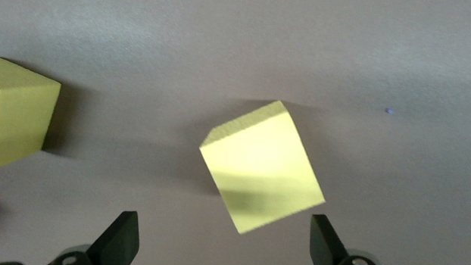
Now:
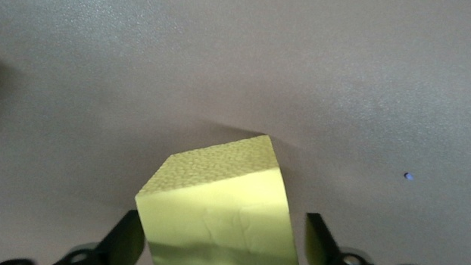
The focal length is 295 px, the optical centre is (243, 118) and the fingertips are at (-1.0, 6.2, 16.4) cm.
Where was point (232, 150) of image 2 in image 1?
[256, 113]
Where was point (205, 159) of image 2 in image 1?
[238, 122]
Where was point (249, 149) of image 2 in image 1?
[267, 110]
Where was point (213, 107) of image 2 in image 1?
[236, 88]
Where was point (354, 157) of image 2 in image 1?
[344, 104]
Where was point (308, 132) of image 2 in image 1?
[307, 92]
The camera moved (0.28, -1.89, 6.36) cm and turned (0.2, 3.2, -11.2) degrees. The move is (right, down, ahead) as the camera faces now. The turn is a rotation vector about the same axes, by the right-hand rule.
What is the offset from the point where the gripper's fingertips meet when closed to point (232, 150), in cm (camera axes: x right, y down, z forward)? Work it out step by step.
In image 1: (256, 113)
Lens distortion: small
With the camera's turn undone = (256, 113) rotated by (-0.2, -3.2, 11.2) degrees = (240, 115)
Disparity in y = 115 - 150 = -35 px
Pixels from centre = 115 - 118 = -3 px
Depth = (focal length * move down - pixels from centre * move ahead) / disparity = (295 * (-1.89) - (-3) * 6.36) / (-35) = (-557.55 - (-19.08)) / (-35) = -538.47 / (-35) = 15.4 cm
Right of the camera = (x - centre x) * depth / focal length = (232 - 243) * 15.4 / 295 = -0.6 cm
Down from the camera = (y - centre y) * depth / focal length = (150 - 118) * 15.4 / 295 = 1.7 cm
From the fingertips = (right, down, depth) - fingertips = (-0.6, 1.7, 15.4) - (-1.0, 6.2, 16.4) = (0.4, -4.5, -1.0) cm
If I closed now, would that point be between the fingertips? no
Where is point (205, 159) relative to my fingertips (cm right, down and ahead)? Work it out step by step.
In image 1: (238, 122)
Lens distortion: small
With the camera's turn undone = (238, 122) rotated by (-0.2, -3.2, 11.2) degrees = (221, 120)
Disparity in y = 120 - 159 = -39 px
Pixels from centre = 120 - 118 = 2 px
Depth = (focal length * move down - pixels from centre * move ahead) / disparity = (295 * (-1.89) - 2 * 6.36) / (-39) = (-557.55 - 12.72) / (-39) = -570.27 / (-39) = 14.6 cm
Right of the camera = (x - centre x) * depth / focal length = (205 - 243) * 14.6 / 295 = -1.9 cm
Down from the camera = (y - centre y) * depth / focal length = (159 - 118) * 14.6 / 295 = 2.0 cm
From the fingertips = (right, down, depth) - fingertips = (-1.9, 2.0, 14.6) - (-1.0, 6.2, 16.4) = (-0.9, -4.2, -1.8) cm
If I closed now, would that point be between the fingertips? no
